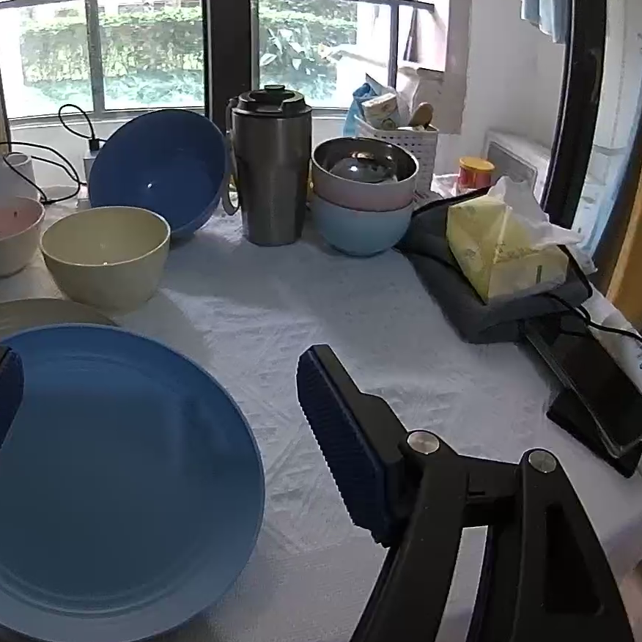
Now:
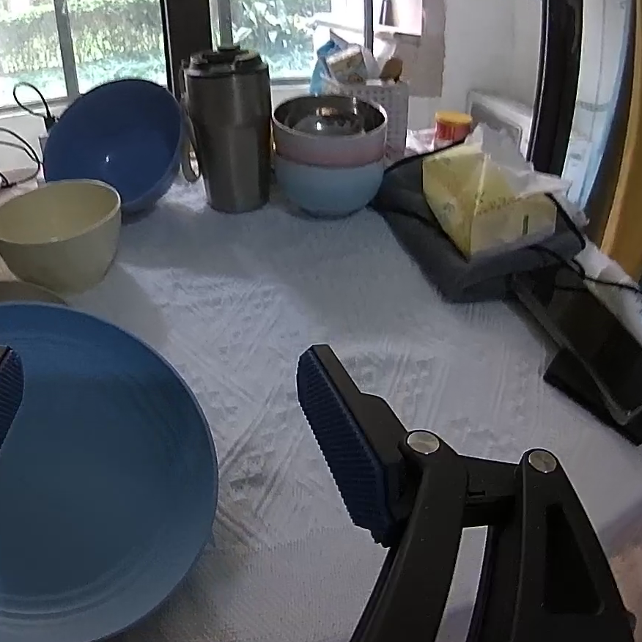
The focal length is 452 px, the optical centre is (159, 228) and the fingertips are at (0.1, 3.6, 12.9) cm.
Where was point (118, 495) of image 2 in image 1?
[172, 504]
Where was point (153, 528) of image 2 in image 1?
[206, 534]
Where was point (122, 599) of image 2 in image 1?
[171, 600]
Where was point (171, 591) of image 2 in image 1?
[223, 592]
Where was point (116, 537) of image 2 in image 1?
[171, 541]
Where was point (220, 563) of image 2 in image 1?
[263, 567]
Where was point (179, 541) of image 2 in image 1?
[227, 550]
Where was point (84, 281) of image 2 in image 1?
[131, 304]
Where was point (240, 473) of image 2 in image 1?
[279, 487]
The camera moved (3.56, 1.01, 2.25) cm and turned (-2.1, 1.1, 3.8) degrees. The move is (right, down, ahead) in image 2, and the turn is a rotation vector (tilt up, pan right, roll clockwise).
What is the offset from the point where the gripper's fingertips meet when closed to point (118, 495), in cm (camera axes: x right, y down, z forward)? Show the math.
Same point in image 1: (172, 504)
Lens distortion: too large to triangulate
Depth by eye ≈ 20.3 cm
Right of the camera ≈ -2.1 cm
Down from the camera ≈ 13.8 cm
From the fingertips = (right, down, depth) - fingertips = (-2.1, 13.8, 20.3) - (0.1, 3.6, 12.9) = (-2.2, 10.2, 7.4) cm
Would closing now pinch that exact spot? no
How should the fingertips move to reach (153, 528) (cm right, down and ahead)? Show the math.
Same point in image 1: (206, 534)
Lens distortion: too large to triangulate
Depth by eye ≈ 18.3 cm
Right of the camera ≈ -0.3 cm
Down from the camera ≈ 14.5 cm
From the fingertips = (right, down, depth) - fingertips = (-0.3, 14.5, 18.3) - (0.1, 3.6, 12.9) = (-0.4, 10.9, 5.4) cm
Would closing now pinch that exact spot? no
